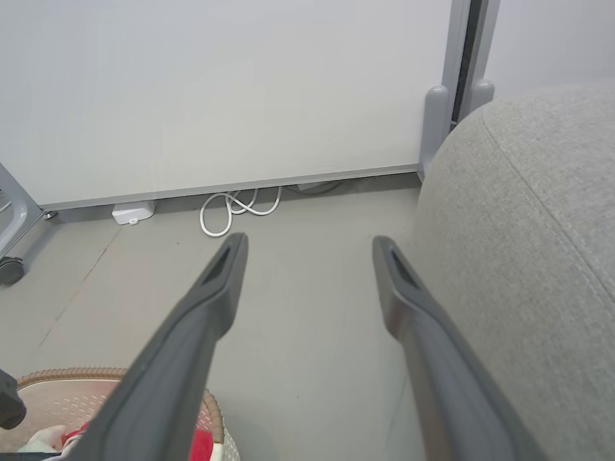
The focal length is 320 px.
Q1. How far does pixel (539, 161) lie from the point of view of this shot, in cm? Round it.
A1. approx. 21 cm

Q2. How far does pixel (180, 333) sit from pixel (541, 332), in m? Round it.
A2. approx. 0.18 m

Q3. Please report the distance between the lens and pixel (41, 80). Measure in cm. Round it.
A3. approx. 56 cm

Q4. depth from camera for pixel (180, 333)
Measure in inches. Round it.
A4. approx. 3 in

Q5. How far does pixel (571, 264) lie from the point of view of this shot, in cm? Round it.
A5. approx. 16 cm

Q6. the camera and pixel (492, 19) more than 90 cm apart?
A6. no

